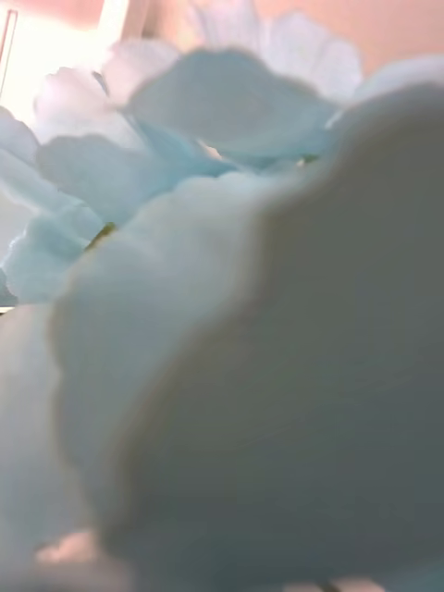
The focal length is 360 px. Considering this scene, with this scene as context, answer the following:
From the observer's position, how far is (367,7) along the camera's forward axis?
0.23 meters

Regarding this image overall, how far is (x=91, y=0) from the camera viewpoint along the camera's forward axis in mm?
237

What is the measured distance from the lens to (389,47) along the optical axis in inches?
9.25

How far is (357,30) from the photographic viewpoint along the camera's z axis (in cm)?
23.3

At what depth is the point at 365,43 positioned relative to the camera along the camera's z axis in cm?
23.4

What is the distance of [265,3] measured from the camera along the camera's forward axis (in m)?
0.23

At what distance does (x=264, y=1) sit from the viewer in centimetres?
23.0
